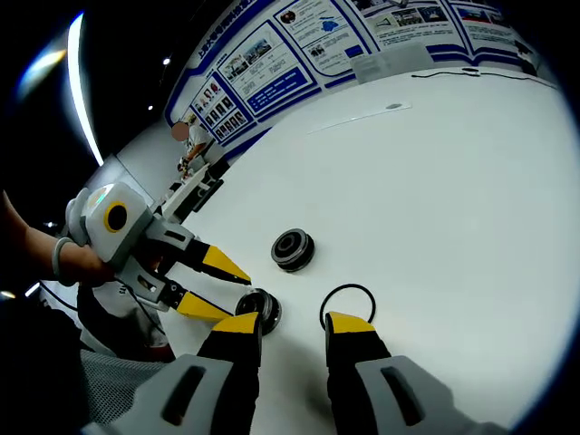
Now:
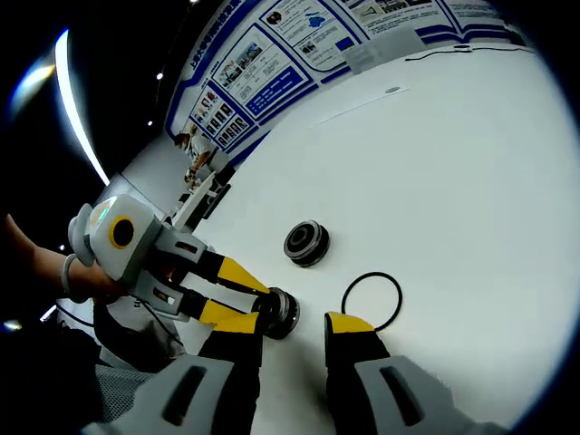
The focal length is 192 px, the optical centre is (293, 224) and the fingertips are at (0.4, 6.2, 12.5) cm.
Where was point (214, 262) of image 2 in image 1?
[200, 250]
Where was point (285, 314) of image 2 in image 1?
[268, 314]
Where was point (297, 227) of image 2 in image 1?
[285, 234]
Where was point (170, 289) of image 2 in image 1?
[154, 278]
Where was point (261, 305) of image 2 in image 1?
[246, 304]
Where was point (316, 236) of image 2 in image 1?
[303, 245]
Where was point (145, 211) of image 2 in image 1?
[139, 200]
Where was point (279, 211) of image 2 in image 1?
[269, 215]
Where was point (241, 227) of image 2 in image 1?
[231, 226]
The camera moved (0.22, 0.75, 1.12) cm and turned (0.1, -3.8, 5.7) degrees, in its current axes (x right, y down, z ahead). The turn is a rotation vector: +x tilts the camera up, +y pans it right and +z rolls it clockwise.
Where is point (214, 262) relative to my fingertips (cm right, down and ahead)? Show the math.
Same point in image 1: (200, 250)
Lens distortion: too large to triangulate
Depth by eye ≈ 15.4 cm
Right of the camera ≈ -6.8 cm
Down from the camera ≈ 3.3 cm
Offset = (right, down, depth) − fingertips = (-6.8, 3.3, 15.4) − (0.4, 6.2, 12.5) = (-7.2, -2.9, 2.9) cm
Between the fingers? no
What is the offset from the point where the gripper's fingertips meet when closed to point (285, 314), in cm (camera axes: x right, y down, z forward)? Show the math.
Same point in image 1: (268, 314)
Lens distortion: small
With the camera's turn undone = (268, 314) rotated by (-0.1, 3.8, -5.7) degrees = (290, 315)
Shift in x = 290 − 285 = 5 px, too small to triangulate
Depth by eye ≈ 13.3 cm
Right of the camera ≈ -0.6 cm
Down from the camera ≈ 6.7 cm
Offset = (right, down, depth) − fingertips = (-0.6, 6.7, 13.3) − (0.4, 6.2, 12.5) = (-1.0, 0.5, 0.8) cm
Between the fingers? maybe
